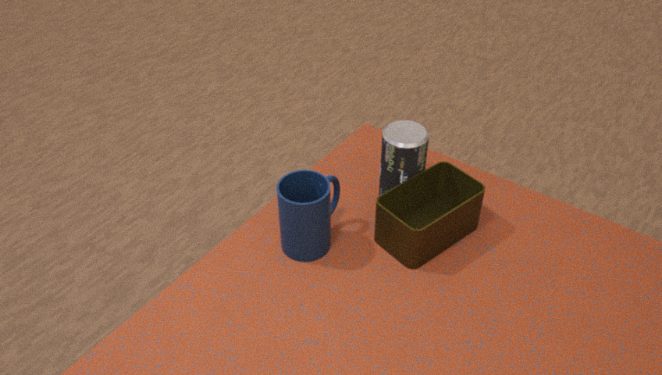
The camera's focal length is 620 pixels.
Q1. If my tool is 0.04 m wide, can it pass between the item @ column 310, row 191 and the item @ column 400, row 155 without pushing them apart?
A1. Yes

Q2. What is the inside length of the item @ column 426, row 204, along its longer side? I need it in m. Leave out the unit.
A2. 0.14

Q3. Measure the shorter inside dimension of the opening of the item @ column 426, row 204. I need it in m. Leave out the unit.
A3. 0.08

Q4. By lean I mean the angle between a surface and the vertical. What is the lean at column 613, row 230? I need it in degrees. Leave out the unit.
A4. 90

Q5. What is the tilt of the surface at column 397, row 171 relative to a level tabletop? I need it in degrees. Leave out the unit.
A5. 90

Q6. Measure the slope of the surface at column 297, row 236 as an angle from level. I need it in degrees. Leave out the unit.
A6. 90

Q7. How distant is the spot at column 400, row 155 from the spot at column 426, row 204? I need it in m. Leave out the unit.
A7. 0.11

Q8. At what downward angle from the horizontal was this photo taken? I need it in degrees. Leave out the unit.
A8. 40

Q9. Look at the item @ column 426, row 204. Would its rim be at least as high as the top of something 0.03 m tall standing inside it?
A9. Yes

